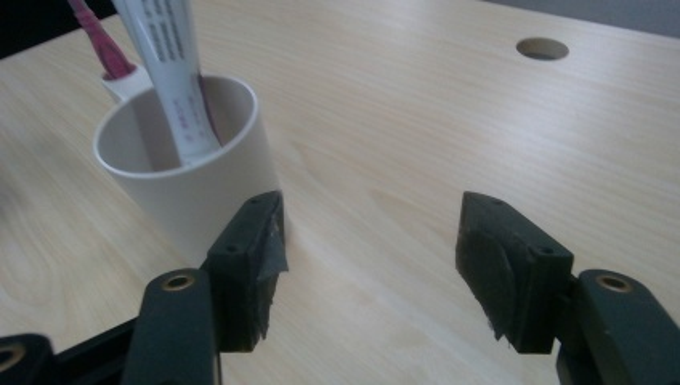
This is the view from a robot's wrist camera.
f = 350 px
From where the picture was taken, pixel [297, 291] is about 20.7 centimetres away.
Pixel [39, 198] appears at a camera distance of 28.0 centimetres.
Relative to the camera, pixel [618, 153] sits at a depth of 25.7 centimetres.
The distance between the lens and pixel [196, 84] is 16.2 centimetres.
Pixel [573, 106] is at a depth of 29.6 centimetres.
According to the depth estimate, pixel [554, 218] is 22.4 centimetres from the camera.
